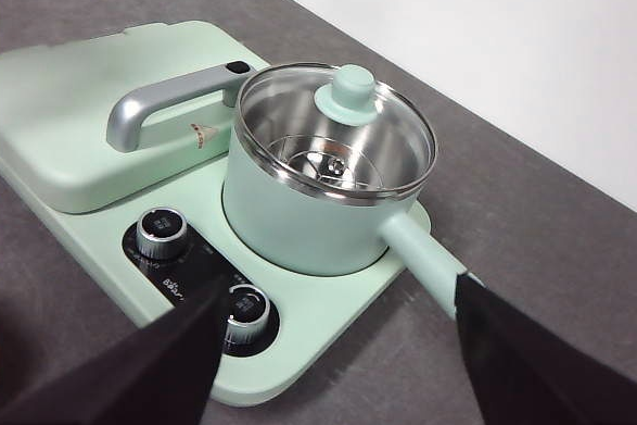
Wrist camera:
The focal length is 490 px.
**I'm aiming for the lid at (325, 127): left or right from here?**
I'm going with left.

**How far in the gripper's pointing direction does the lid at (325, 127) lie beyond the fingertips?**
Still 10.1 in.

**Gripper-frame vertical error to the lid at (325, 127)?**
The gripper should go 1.2 in down.

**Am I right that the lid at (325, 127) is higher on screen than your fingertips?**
Yes.

